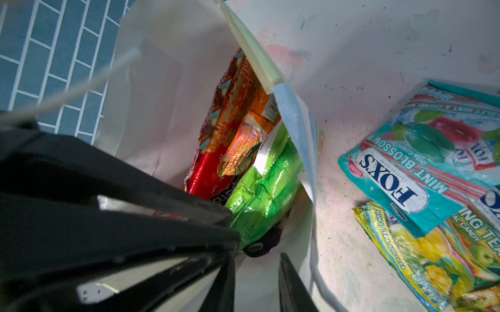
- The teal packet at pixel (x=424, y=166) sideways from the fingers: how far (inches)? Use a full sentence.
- I need to move sideways to line up with the teal packet at pixel (x=424, y=166), and the move is 8.0 inches right.
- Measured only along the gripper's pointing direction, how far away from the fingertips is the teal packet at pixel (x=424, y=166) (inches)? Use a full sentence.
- Only counting the approach direction, the teal packet at pixel (x=424, y=166) is forward of the fingertip plane by 4.9 inches.
